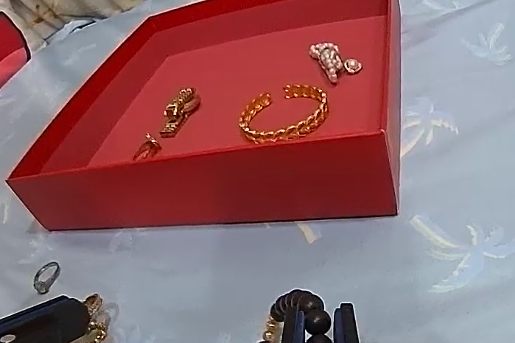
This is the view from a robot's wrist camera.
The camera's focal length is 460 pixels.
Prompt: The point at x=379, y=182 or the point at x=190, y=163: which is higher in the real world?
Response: Of the point at x=379, y=182 and the point at x=190, y=163, the point at x=190, y=163 is higher.

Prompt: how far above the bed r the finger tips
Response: The tool tip's height over the bed is 0.044 m.

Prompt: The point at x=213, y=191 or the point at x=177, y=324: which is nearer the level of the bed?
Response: The one that's lower is the point at x=177, y=324.

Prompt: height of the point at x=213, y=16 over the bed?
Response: Measured up from the bed, the point at x=213, y=16 is at 0.032 m.

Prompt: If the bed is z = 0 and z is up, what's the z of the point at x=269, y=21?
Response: Measured up from the bed, the point at x=269, y=21 is at 0.016 m.

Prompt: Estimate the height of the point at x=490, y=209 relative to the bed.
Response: Relative to the bed, the height of the point at x=490, y=209 is 0.000 m.

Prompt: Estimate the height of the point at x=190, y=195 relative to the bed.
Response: Measured up from the bed, the point at x=190, y=195 is at 0.022 m.

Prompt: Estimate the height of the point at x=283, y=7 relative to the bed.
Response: Measured up from the bed, the point at x=283, y=7 is at 0.026 m.

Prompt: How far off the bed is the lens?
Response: The camera is 0.159 m above the bed.

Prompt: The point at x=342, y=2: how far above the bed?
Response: Measured up from the bed, the point at x=342, y=2 is at 0.021 m.

